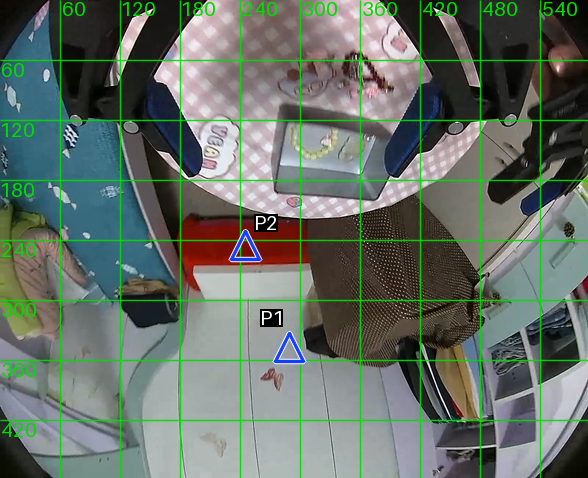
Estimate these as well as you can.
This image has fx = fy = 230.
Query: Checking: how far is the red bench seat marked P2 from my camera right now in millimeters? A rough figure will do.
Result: It's roughly 1138 mm from the lens.
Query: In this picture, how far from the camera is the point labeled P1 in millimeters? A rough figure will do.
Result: About 1166 mm from the camera.
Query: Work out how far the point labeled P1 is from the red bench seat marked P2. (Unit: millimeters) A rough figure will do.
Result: Around 612 mm.
